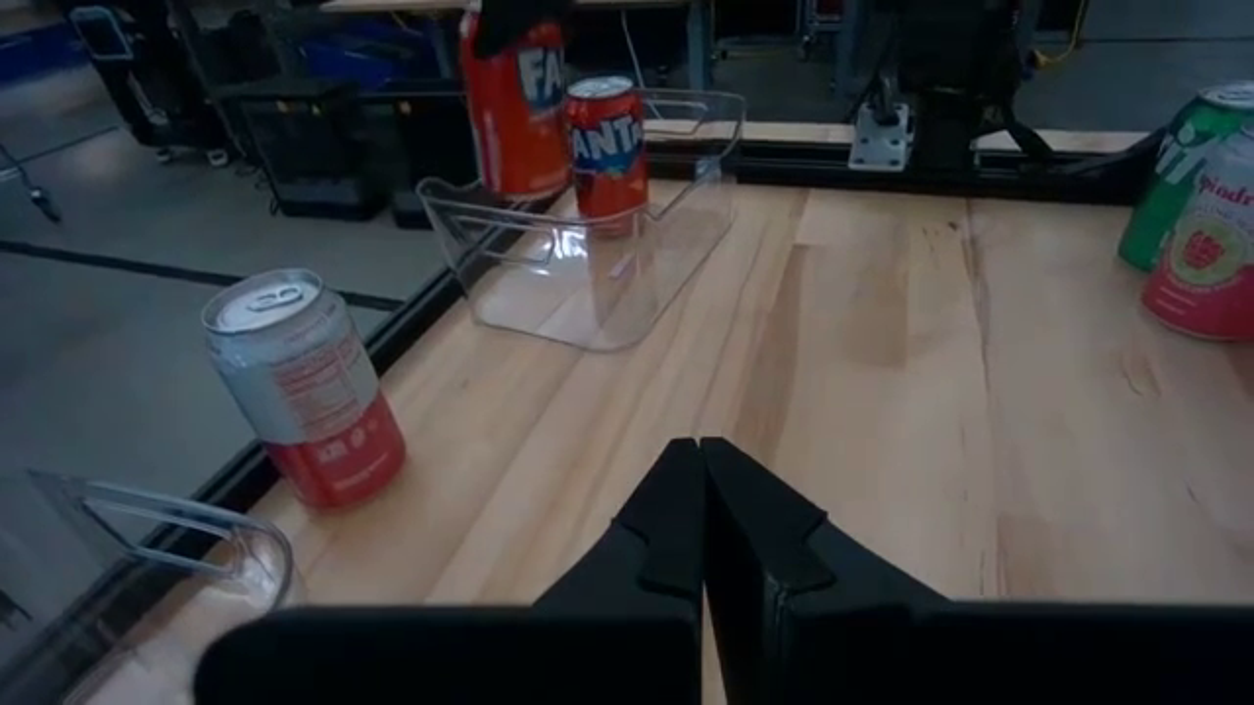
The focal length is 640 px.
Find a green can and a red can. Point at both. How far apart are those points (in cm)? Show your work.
Green can: pixel (1217, 110), depth ≈ 38.3 cm
Red can: pixel (516, 94), depth ≈ 39.7 cm
Offset across the image ≈ 43.0 cm
Depth offset = 39.7 - 38.3 = 1.4 cm
Distance = sqrt(offset across the image^2 + depth offset^2) = sqrt(43.0^2 + 1.4^2) = 43.0 cm
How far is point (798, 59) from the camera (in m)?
3.668
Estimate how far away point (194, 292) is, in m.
2.310
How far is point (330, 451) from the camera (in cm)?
32.1
